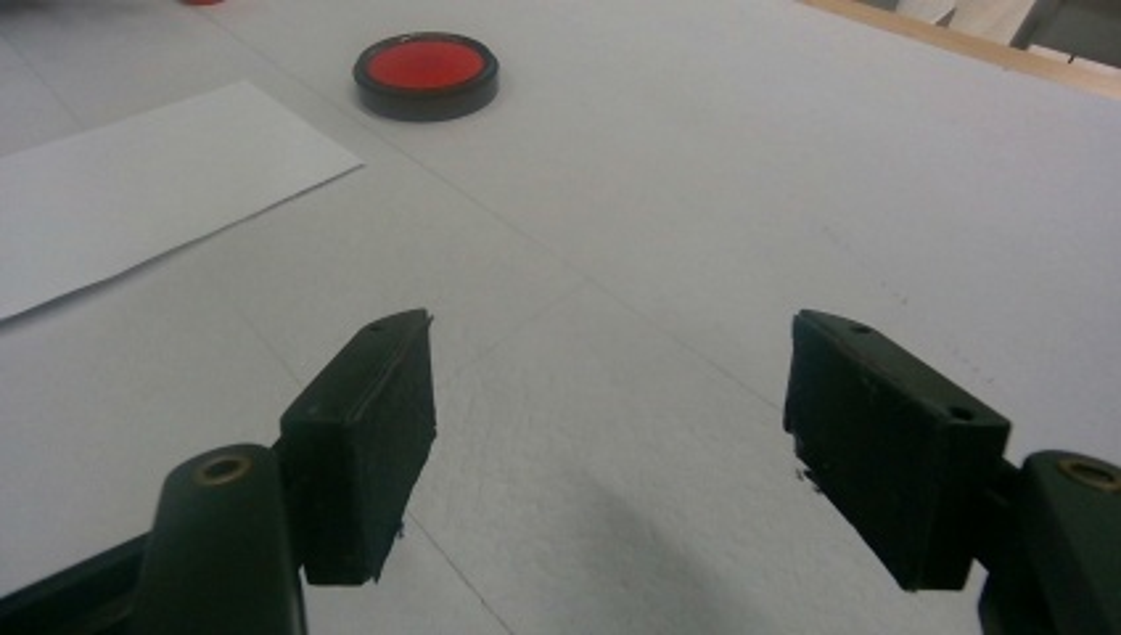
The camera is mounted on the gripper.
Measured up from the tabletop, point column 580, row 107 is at 0.0 centimeters.
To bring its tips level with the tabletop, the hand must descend 4.8 centimeters.
